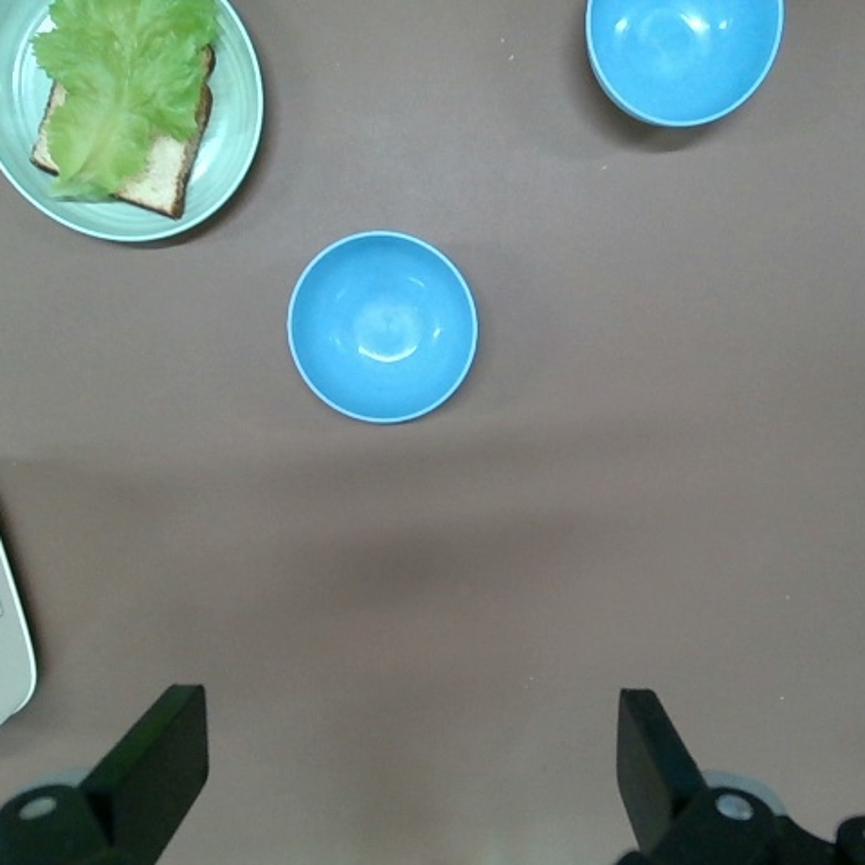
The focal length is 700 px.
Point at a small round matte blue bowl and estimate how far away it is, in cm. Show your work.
Pixel: (384, 319)
Endpoints: (382, 231), (382, 422)
Size in pixels = 422 - 231 = 191 px
Physical size ≈ 13.7 cm
Depth = focal length · physical size / size in pixels = 700 · 13.7 / 191 = 50.2 cm
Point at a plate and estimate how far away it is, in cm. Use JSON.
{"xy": [8, 80], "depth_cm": 49.2}
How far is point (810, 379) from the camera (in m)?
0.567
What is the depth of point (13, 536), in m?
0.568
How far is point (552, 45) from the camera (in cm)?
51.1
